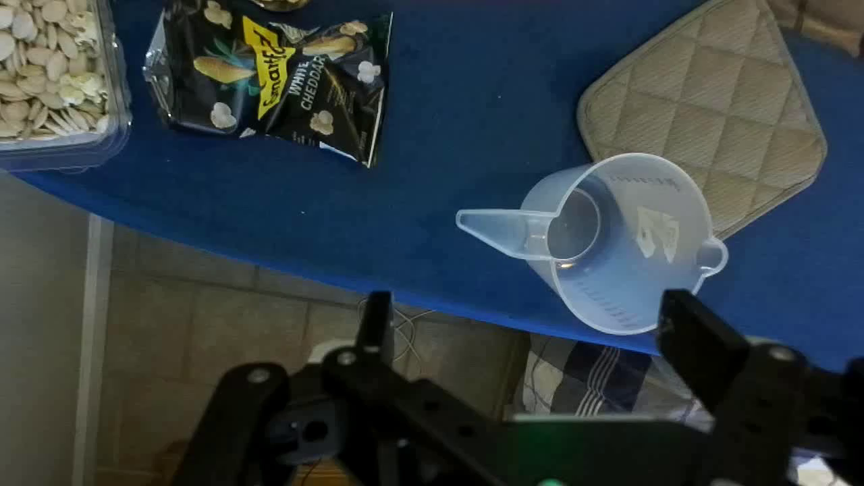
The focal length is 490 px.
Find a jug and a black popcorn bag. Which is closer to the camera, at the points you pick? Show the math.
Jug: at (607, 230), depth ~ 48.9 cm
Black popcorn bag: at (247, 75), depth ~ 36.8 cm
Depths: 36.8 < 48.9
Closer: black popcorn bag
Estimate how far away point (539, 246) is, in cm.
35.6
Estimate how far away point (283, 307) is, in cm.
135.7
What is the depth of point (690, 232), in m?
0.39
